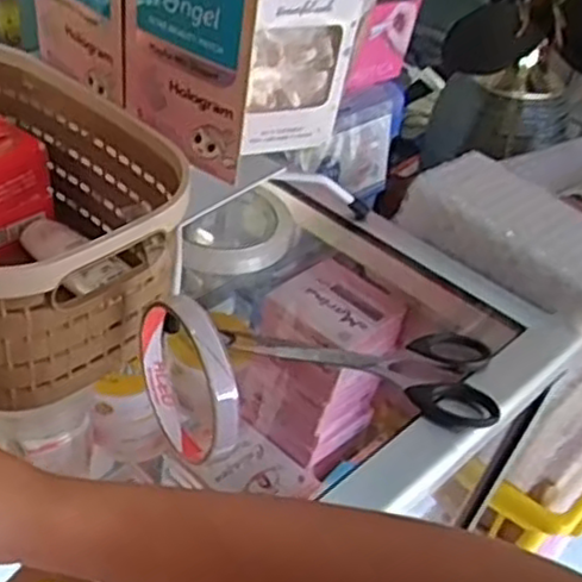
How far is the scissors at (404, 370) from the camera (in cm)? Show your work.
Edge pixels: (223, 330), (488, 427)
Physical span across the view: about 16.6 cm
Span in pixels = sqrt((488 - 223)^2 + (427 - 330)^2) = 282 px
Focal length: about 800 px
Depth = focal length * physical span / span in pixels = 800 * 16.6 / 282 = 47.1 cm
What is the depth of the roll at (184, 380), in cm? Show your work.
Edge pixels: (161, 303), (210, 462)
Physical span across the view: about 7.9 cm
Span in pixels = sqrt((210 - 161)^2 + (462 - 303)^2) = 166 px
Depth = focal length * physical span / span in pixels = 800 * 7.9 / 166 = 38.1 cm
